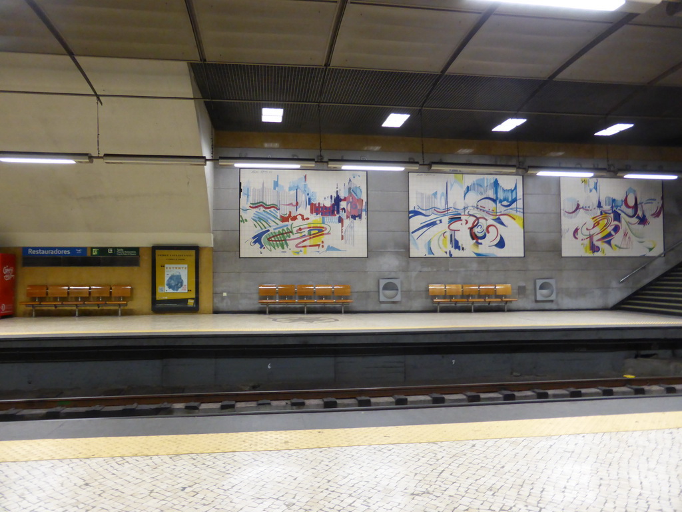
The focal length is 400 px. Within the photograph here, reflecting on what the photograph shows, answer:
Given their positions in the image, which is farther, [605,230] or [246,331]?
[605,230]

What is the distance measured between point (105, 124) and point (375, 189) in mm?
6108

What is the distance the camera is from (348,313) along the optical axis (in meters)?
9.97

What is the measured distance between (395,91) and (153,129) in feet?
16.0

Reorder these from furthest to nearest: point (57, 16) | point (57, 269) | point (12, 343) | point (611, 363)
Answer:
point (57, 269), point (611, 363), point (12, 343), point (57, 16)

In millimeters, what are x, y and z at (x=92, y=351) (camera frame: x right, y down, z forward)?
(-4115, 1581, 6586)

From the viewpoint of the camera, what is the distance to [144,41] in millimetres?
5945

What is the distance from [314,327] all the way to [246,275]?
132 inches

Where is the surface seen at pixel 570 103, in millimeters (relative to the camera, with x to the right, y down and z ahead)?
(4768, -3162, 8273)

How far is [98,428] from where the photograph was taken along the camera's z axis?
132 inches

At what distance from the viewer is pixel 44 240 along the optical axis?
930 centimetres

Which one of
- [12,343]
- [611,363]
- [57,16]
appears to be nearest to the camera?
[57,16]

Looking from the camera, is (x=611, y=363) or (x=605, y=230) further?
(x=605, y=230)

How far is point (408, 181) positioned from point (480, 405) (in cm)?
730

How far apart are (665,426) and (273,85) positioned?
287 inches

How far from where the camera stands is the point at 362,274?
10.1m

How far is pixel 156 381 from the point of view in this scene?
265 inches

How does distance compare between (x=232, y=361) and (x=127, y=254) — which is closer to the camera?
(x=232, y=361)

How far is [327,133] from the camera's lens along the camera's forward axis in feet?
33.5

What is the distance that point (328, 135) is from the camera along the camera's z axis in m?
10.2

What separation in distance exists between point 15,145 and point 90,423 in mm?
7263

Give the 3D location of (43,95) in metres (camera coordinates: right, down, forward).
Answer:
(-5.41, -2.93, 7.24)

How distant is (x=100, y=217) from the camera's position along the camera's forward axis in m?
9.15
